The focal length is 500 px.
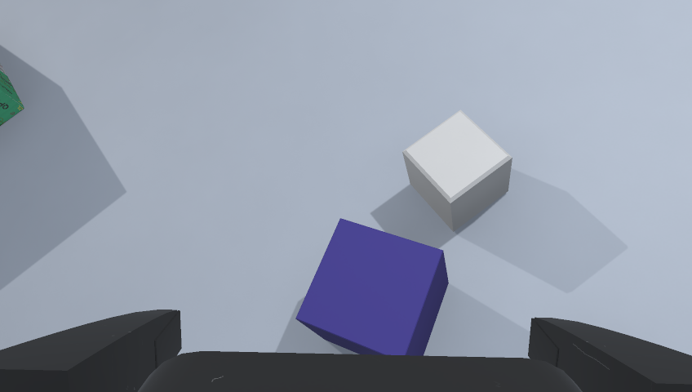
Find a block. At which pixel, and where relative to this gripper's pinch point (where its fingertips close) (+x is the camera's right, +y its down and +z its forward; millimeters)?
(458,169), offset (49, -55, 74)

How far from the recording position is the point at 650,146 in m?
0.253

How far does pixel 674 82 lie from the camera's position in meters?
0.266

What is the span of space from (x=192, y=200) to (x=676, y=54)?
0.286 m

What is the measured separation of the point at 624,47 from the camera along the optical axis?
0.924ft

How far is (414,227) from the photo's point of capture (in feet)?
0.863

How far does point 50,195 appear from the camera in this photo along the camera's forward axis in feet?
1.087

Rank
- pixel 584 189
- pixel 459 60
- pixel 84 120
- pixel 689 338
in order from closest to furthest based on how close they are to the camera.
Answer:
pixel 689 338
pixel 584 189
pixel 459 60
pixel 84 120

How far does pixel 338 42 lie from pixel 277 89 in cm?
5.2

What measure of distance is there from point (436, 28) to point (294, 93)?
99 mm

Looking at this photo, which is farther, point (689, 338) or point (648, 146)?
point (648, 146)

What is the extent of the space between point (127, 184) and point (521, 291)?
0.243m

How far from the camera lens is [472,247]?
0.251m

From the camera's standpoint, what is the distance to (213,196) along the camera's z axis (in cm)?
30.1

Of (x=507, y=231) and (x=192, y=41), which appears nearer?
(x=507, y=231)

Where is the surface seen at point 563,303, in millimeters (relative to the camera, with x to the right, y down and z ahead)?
(100, 49, 230)

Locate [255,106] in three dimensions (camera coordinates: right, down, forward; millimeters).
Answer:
(-59, -58, 325)

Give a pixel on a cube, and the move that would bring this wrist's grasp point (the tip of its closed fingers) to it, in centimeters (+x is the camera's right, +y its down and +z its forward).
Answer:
[375,292], offset (0.9, -0.4, 4.7)

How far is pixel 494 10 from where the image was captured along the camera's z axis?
0.315 metres
